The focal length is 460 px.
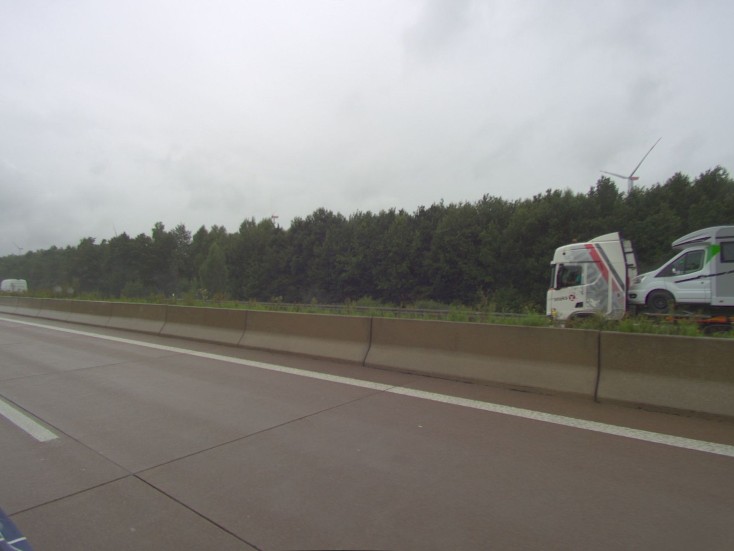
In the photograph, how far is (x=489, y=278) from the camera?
56.2m

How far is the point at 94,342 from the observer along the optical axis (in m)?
11.3

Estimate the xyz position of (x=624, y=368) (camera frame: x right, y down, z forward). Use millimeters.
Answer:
(3007, 1057, 5540)

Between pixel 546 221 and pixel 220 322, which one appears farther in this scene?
pixel 546 221

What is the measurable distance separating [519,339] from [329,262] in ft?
214

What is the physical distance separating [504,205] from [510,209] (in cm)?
112

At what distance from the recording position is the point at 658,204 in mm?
49680

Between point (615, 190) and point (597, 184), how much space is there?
85.3 inches

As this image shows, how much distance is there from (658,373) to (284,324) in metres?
6.27

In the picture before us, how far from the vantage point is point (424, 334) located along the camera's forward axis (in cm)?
718

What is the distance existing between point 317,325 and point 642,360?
521 cm

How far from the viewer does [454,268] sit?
2388 inches

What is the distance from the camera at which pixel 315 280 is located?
234 ft

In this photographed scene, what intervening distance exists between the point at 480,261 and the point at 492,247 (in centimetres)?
491

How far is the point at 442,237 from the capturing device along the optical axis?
2384 inches

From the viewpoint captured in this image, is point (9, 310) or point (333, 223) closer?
point (9, 310)

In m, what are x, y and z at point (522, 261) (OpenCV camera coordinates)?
(17.91, -1.52, 53.80)

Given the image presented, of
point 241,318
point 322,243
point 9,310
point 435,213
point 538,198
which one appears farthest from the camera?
point 322,243

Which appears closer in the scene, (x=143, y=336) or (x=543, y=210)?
(x=143, y=336)

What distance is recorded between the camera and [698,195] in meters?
48.0

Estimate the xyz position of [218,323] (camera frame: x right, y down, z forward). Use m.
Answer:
(-3.52, 1.11, 10.62)

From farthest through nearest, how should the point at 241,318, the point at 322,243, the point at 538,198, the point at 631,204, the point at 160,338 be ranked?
the point at 322,243 > the point at 538,198 > the point at 631,204 > the point at 160,338 > the point at 241,318

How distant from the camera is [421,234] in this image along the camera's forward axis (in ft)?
218
